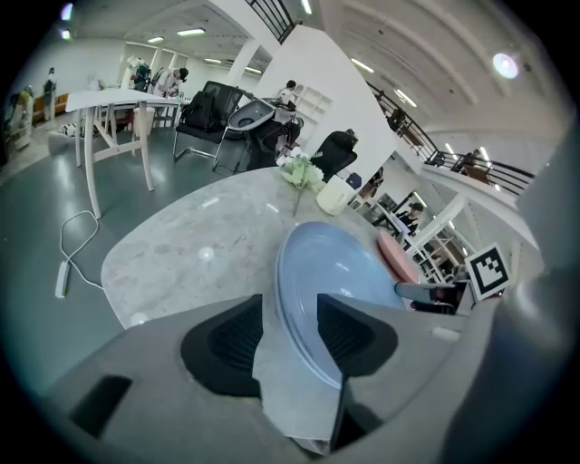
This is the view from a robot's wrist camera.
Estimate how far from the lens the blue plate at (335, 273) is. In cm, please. approx. 22.3 centimetres
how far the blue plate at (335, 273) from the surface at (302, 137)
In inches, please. approx. 135.4 inches
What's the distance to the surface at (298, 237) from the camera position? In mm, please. approx. 203 millimetres
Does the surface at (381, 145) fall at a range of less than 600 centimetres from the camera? yes
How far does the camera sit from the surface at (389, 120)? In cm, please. approx. 352.0 centimetres
